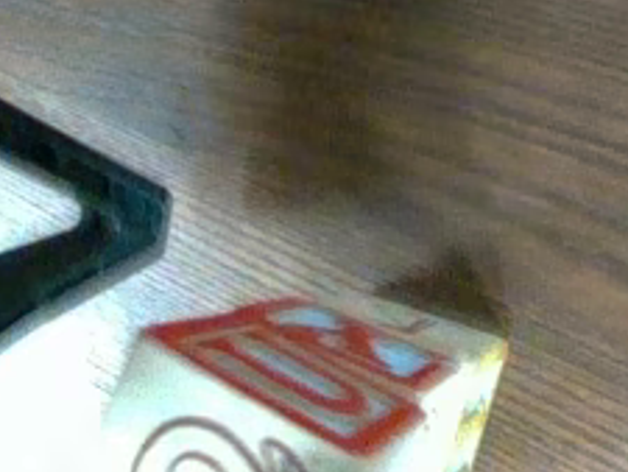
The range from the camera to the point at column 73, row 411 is 22.1 centimetres.
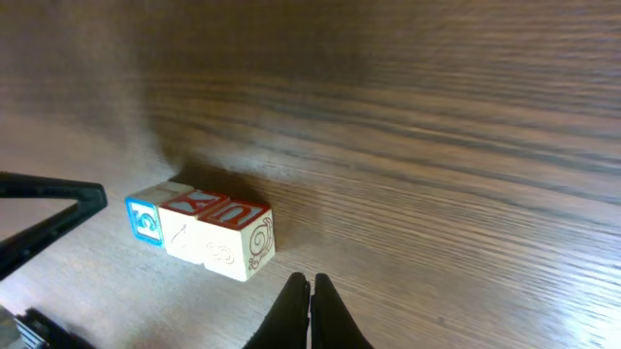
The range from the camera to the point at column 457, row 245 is 13.6 centimetres.
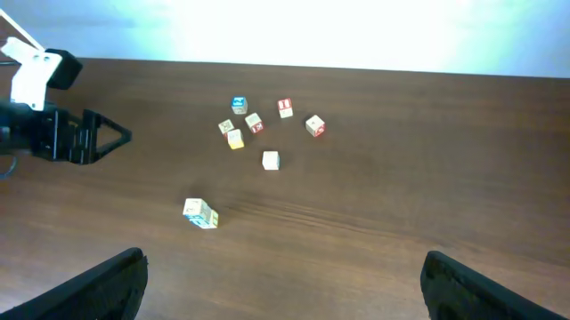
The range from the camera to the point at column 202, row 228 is 58.8 centimetres.
